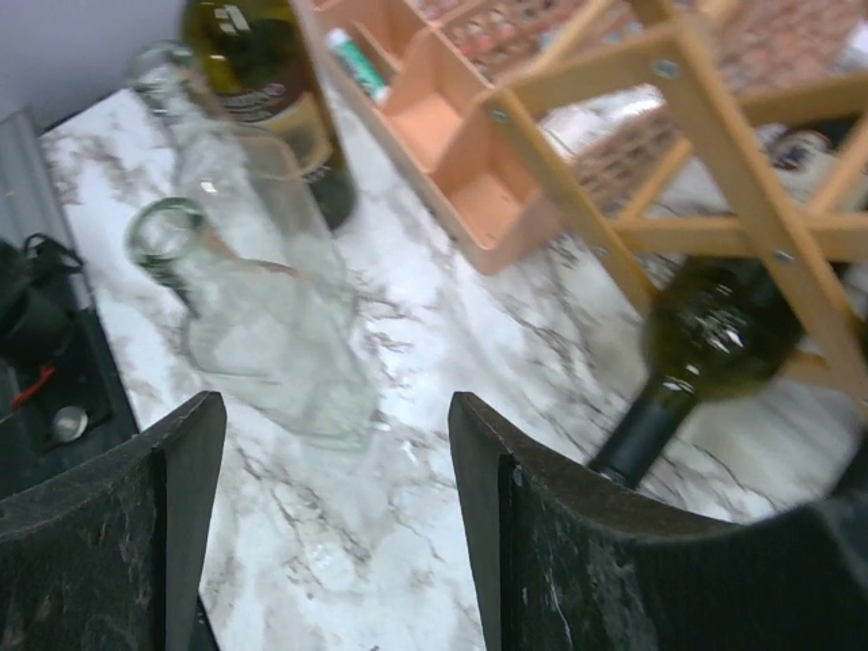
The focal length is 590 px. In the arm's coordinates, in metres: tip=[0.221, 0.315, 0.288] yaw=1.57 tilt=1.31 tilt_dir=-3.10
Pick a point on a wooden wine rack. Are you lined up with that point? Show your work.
Wooden wine rack: pixel (777, 231)
Where the gripper would land, going straight down: (429, 526)
Error right in the image ≈ 0.168 m
Error up in the image ≈ 0.095 m
Image right, in the arm's axes = (cos(yaw), sin(yaw)) = (cos(1.57), sin(1.57)) = (0.001, 1.000)
Image up, in the arm's axes = (-sin(yaw), cos(yaw)) = (-1.000, 0.001)
Move = error right × image right + error up × image up = 0.168 × (0.001, 1.000) + 0.095 × (-1.000, 0.001) = (-0.095, 0.168) m
New position = tip + move = (0.221, 0.315) + (-0.095, 0.168) = (0.126, 0.483) m
Distance to move = √((-0.095)² + 0.168²) = 0.193 m
Lined up (within 0.02 m)? 0.193 ≥ 0.02, so no
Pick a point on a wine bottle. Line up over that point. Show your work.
Wine bottle: pixel (243, 34)
Where the gripper would land, going straight down: (429, 526)
Error right in the image ≈ -0.074 m
Error up in the image ≈ 0.244 m
Image right, in the arm's axes = (cos(yaw), sin(yaw)) = (cos(1.57), sin(1.57)) = (0.001, 1.000)
Image up, in the arm's axes = (-sin(yaw), cos(yaw)) = (-1.000, 0.001)
Move = error right × image right + error up × image up = -0.074 × (0.001, 1.000) + 0.244 × (-1.000, 0.001) = (-0.244, -0.074) m
New position = tip + move = (0.221, 0.315) + (-0.244, -0.074) = (-0.023, 0.241) m
Distance to move = √((-0.244)² + (-0.074)²) = 0.255 m
Lined up already (within 0.02 m)? 0.255 ≥ 0.02, so no
